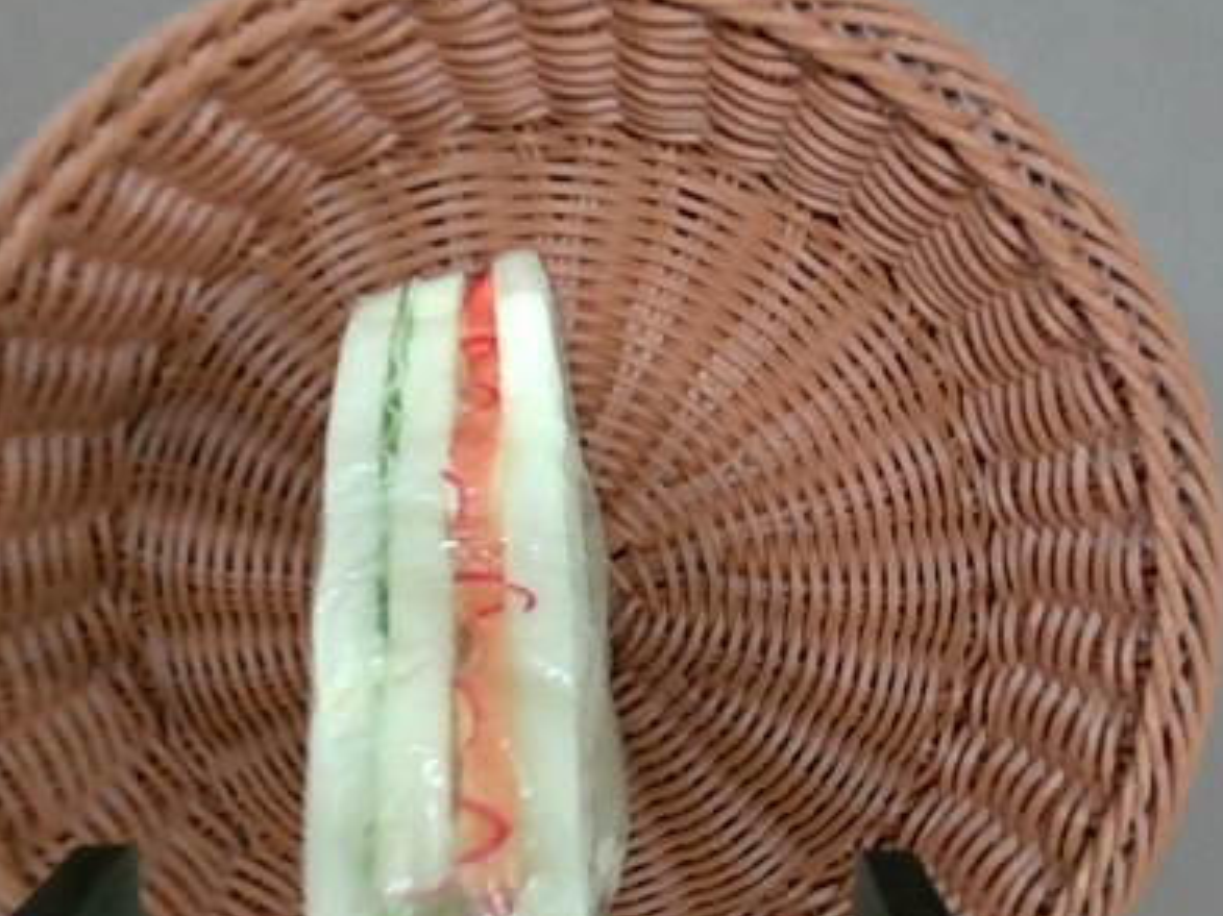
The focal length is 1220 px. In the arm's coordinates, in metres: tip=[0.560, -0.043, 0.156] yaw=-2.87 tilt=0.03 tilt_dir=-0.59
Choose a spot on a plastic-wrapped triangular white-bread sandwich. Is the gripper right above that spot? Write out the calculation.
Plastic-wrapped triangular white-bread sandwich: pixel (461, 670)
Going straight down, the gripper lands at: (528, 747)
Offset right in the image ≈ -0.013 m
Offset up in the image ≈ 0.011 m
Image right, in the arm's axes = (cos(yaw), sin(yaw)) = (cos(-2.87), sin(-2.87)) = (-0.963, -0.268)
Image up, in the arm's axes = (-sin(yaw), cos(yaw)) = (0.268, -0.963)
Move = offset right × image right + offset up × image up = -0.013 × (-0.963, -0.268) + 0.011 × (0.268, -0.963) = (0.015, -0.007) m
Goal = tip + move = (0.560, -0.043) + (0.015, -0.007) = (0.575, -0.050) m
Distance to move = √(0.015² + (-0.007)²) = 0.017 m
Lined up (within 0.02 m)? 0.017 < 0.02, so yes
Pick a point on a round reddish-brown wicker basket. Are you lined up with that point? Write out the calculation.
Round reddish-brown wicker basket: pixel (933, 495)
Going straight down, the gripper lands at: (528, 747)
Offset right in the image ≈ 0.093 m
Offset up in the image ≈ 0.027 m
Image right, in the arm's axes = (cos(yaw), sin(yaw)) = (cos(-2.87), sin(-2.87)) = (-0.963, -0.268)
Image up, in the arm's axes = (-sin(yaw), cos(yaw)) = (0.268, -0.963)
Move = offset right × image right + offset up × image up = 0.093 × (-0.963, -0.268) + 0.027 × (0.268, -0.963) = (-0.082, -0.051) m
Goal = tip + move = (0.560, -0.043) + (-0.082, -0.051) = (0.478, -0.094) m
Distance to move = √((-0.082)² + (-0.051)²) = 0.097 m
Lined up (within 0.02 m)? 0.097 ≥ 0.02, so no
